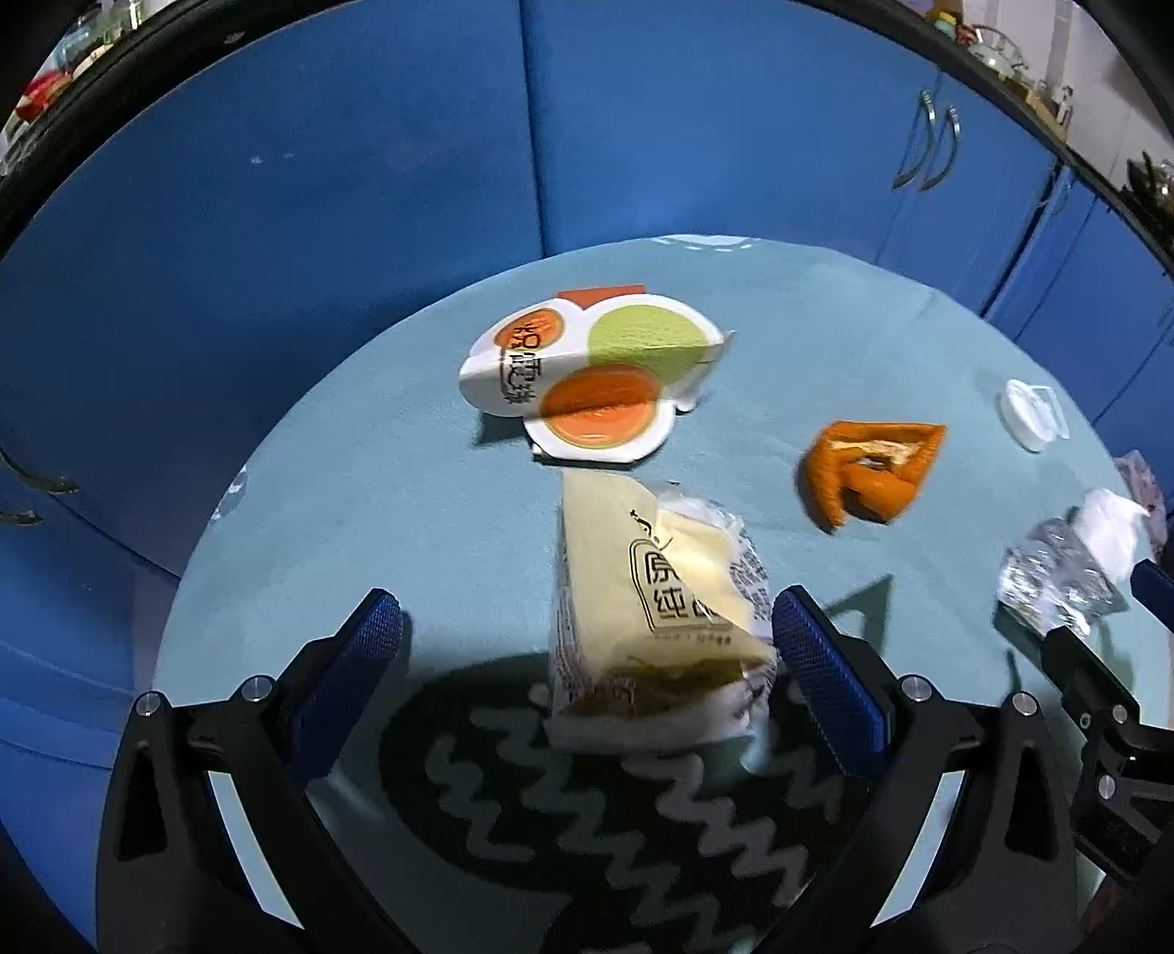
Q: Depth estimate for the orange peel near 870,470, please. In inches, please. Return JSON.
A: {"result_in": 5.0}
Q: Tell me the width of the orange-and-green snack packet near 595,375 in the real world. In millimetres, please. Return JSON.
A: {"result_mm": 60}
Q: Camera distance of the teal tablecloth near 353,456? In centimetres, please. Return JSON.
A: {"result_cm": 15.2}
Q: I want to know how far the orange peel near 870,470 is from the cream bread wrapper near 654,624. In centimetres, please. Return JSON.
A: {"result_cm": 9.2}
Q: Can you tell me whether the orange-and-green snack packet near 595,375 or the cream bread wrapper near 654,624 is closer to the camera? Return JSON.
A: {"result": "cream bread wrapper"}
